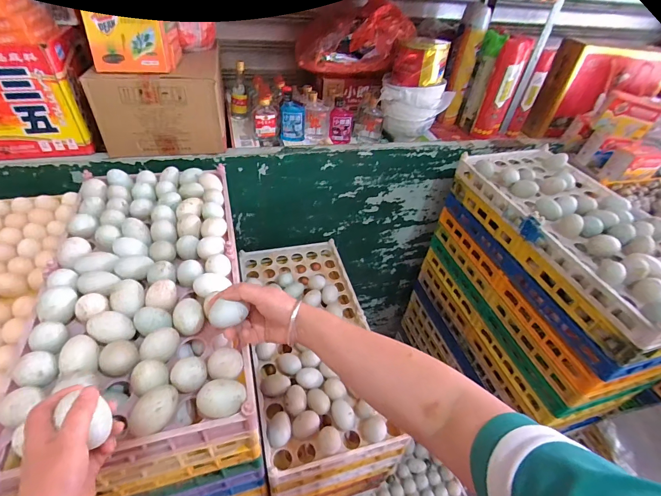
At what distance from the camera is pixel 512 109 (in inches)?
41.86

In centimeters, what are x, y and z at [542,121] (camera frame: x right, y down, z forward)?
(68.1, -40.6, 109.3)

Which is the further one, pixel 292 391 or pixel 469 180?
pixel 469 180

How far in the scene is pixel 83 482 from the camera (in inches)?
12.17

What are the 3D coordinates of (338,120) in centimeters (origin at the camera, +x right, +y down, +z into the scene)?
(2.1, -35.4, 94.3)

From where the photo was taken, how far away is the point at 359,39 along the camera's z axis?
944mm

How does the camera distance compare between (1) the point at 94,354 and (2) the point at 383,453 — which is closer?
(1) the point at 94,354

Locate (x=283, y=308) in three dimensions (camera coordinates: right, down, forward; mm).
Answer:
(-61, 79, 444)

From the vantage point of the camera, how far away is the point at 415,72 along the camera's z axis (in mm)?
887

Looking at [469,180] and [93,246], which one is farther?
[469,180]

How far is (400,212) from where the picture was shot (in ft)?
3.516

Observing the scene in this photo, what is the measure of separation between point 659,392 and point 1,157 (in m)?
1.553

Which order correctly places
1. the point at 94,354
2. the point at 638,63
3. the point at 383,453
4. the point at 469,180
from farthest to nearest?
the point at 638,63 > the point at 469,180 > the point at 383,453 > the point at 94,354

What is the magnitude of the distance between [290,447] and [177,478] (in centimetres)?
23.1

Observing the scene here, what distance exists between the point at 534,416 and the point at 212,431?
0.739m

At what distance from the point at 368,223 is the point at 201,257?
0.601 m

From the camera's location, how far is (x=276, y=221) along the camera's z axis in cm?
100.7

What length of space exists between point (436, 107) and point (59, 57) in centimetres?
89.0

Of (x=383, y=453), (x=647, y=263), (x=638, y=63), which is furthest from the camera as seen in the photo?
(x=638, y=63)

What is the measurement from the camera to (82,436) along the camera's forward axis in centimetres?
31.8

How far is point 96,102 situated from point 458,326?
1.071 m

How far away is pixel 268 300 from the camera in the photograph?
1.467 feet

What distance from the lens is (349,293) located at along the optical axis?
3.057ft
